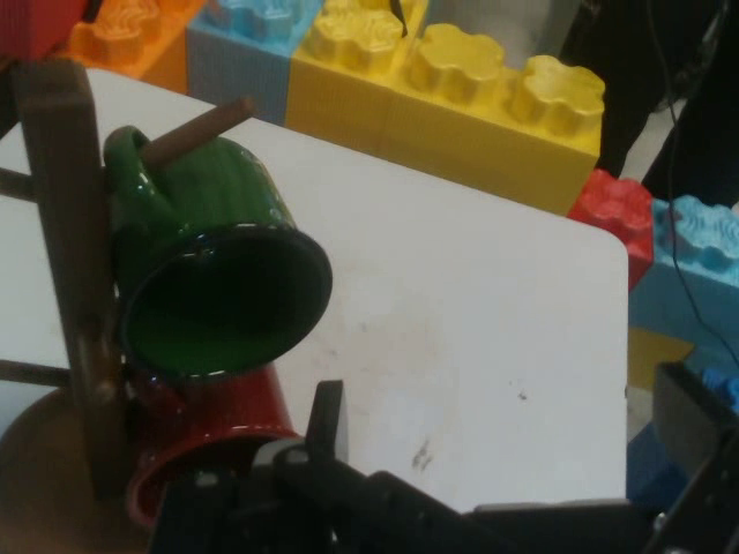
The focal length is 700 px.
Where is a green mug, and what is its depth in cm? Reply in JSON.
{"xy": [224, 285], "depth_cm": 34.4}
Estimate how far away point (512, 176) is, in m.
1.051
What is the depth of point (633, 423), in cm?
137.0
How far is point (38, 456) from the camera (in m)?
0.447
